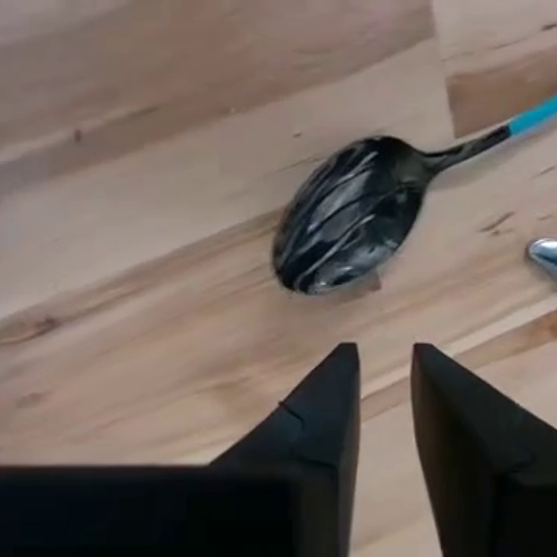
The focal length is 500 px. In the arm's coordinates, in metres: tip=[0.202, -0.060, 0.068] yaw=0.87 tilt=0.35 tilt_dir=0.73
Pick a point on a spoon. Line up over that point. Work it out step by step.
Spoon: pixel (359, 225)
Where the gripper would land: (327, 293)
Error right in the image ~ 0.011 m
Error up in the image ~ 0.020 m
Image right, in the arm's axes = (cos(yaw), sin(yaw)) = (cos(0.87), sin(0.87)) = (0.645, 0.764)
Image up, in the arm's axes = (-sin(yaw), cos(yaw)) = (-0.764, 0.645)
Move = error right * image right + error up * image up = 0.011 * (0.645, 0.764) + 0.020 * (-0.764, 0.645) = (-0.008, 0.021) m
Target = tip + move = (0.202, -0.060) + (-0.008, 0.021) = (0.194, -0.039) m
Length of the move = sqrt((-0.008)**2 + 0.021**2) = 0.022 m
Already lined up (within 0.02 m)? 0.022 >= 0.02, so no
